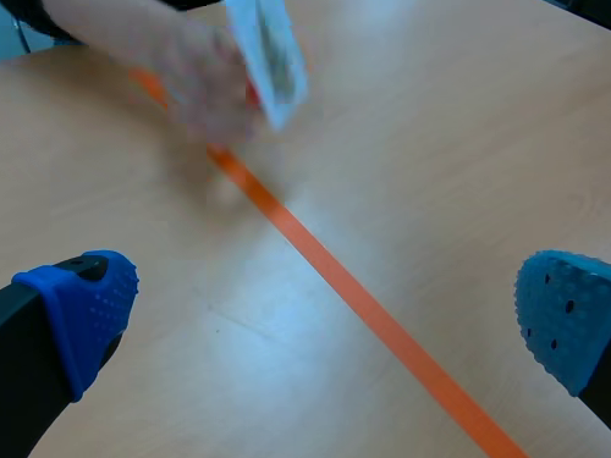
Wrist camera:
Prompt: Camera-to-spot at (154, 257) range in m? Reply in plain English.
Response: It's roughly 0.373 m from the lens.

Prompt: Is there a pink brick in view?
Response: No

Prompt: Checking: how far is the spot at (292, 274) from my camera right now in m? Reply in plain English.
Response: Roughly 0.372 m.

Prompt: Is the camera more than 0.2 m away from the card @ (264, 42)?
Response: Yes

